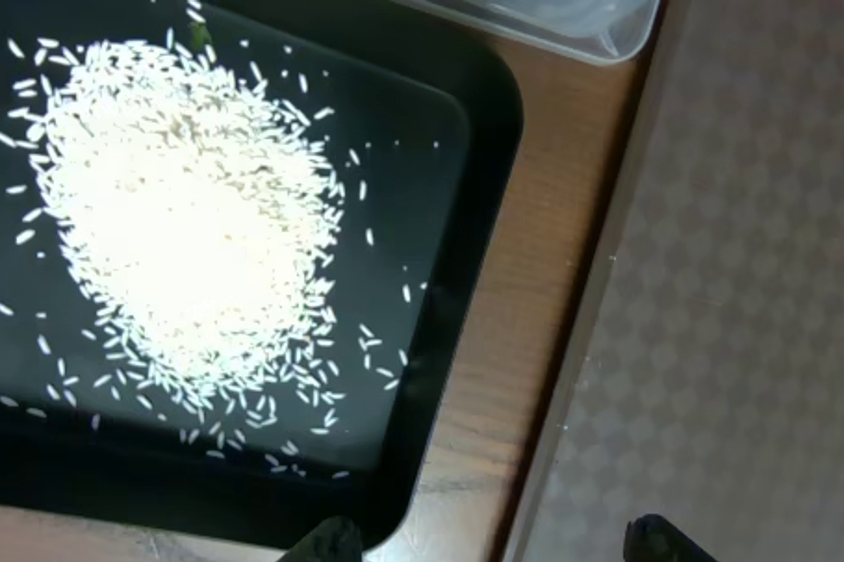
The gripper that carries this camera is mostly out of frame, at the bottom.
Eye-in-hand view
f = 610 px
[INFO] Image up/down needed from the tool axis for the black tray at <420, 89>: up
